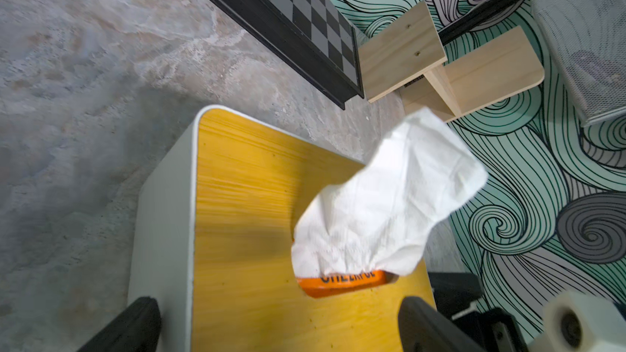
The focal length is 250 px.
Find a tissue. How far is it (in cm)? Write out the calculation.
Location: (363, 227)
Opposite edges: (314, 277), (465, 144)
Size in the image = √((465 − 314)² + (277 − 144)²) = 201 px
True size ≈ 8.9 cm
Distance from the camera = focal length × true size / size in the image = 250 × 8.9 / 201 = 11.1 cm
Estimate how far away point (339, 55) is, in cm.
36.8
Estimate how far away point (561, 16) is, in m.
0.504
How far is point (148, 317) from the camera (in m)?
0.085
